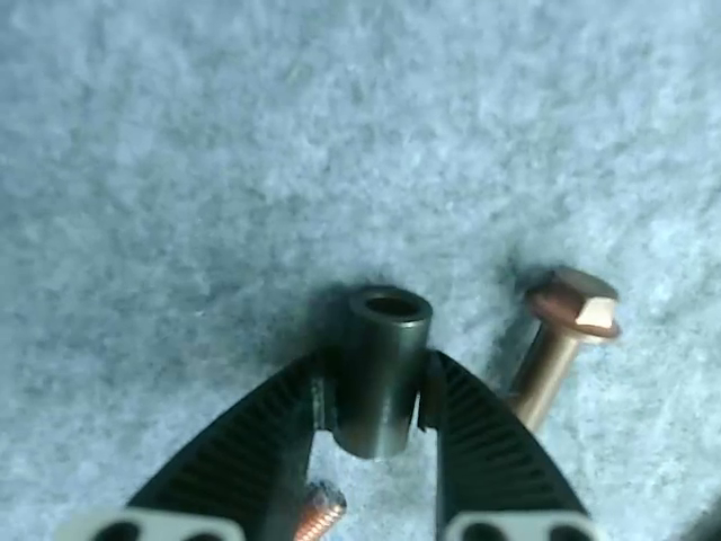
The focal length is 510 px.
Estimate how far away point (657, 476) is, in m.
0.14
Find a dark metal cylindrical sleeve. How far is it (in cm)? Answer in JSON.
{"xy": [389, 324], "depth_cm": 9.8}
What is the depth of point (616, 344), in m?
0.13
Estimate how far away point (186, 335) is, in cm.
11.1
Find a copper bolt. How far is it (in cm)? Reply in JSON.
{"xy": [575, 304], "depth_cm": 10.6}
